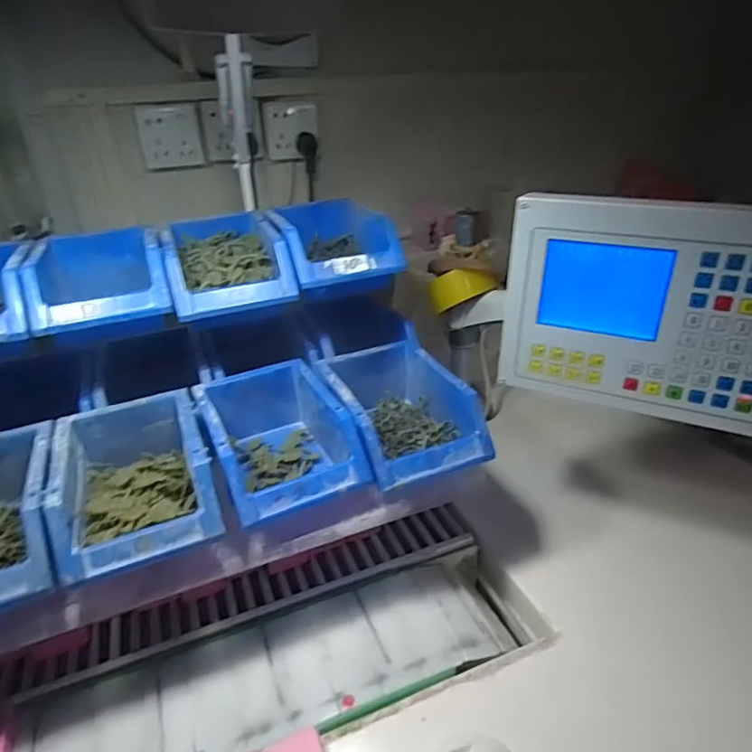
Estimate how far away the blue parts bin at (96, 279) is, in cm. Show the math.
Endpoints: (23, 298), (166, 274)
True size ≈ 15.1 cm
Size in the image = sqrt((166 - 23)^2 + (298 - 274)^2) = 145 px
Focal length ≈ 540 px
Depth = focal length * true size / size in the image = 540 * 15.1 / 145 = 56.2 cm
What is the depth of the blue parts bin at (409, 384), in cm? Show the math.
Endpoints: (317, 363), (494, 457)
True size ≈ 20.8 cm
Size in the image = sqrt((494 - 317)^2 + (457 - 363)^2) = 200 px
Depth = focal length * true size / size in the image = 540 * 20.8 / 200 = 56.2 cm
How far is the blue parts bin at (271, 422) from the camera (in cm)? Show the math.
Endpoints: (254, 369), (307, 506)
True size ≈ 14.5 cm
Size in the image = sqrt((307 - 254)^2 + (506 - 369)^2) = 147 px
Depth = focal length * true size / size in the image = 540 * 14.5 / 147 = 53.3 cm
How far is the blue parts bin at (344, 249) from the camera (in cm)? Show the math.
Endpoints: (266, 212), (405, 266)
True size ≈ 17.7 cm
Size in the image = sqrt((405 - 266)^2 + (266 - 212)^2) = 149 px
Depth = focal length * true size / size in the image = 540 * 17.7 / 149 = 64.1 cm
